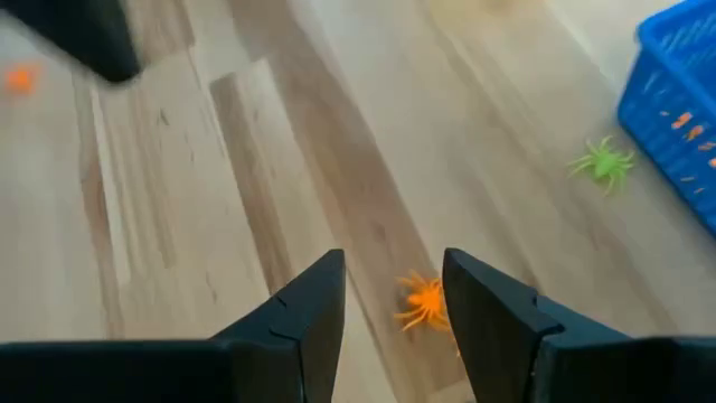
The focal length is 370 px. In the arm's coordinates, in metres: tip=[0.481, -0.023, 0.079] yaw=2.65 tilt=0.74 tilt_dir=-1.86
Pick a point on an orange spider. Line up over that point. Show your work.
Orange spider: pixel (425, 302)
Going straight down, the gripper lands at: (414, 295)
Error right in the picture ≈ 0.005 m
Error up in the picture ≈ -0.004 m
Picture right, in the arm's axes = (cos(yaw), sin(yaw)) = (cos(2.65), sin(2.65)) = (-0.882, 0.472)
Picture up, in the arm's axes = (-sin(yaw), cos(yaw)) = (-0.472, -0.882)
Move = error right × picture right + error up × picture up = 0.005 × (-0.882, 0.472) + (-0.004) × (-0.472, -0.882) = (-0.003, 0.006) m
Goal = tip + move = (0.481, -0.023) + (-0.003, 0.006) = (0.478, -0.017) m
Length of the move = √((-0.003)² + 0.006²) = 0.007 m
Lined up before the move (within 0.02 m)? 0.007 < 0.02, so yes
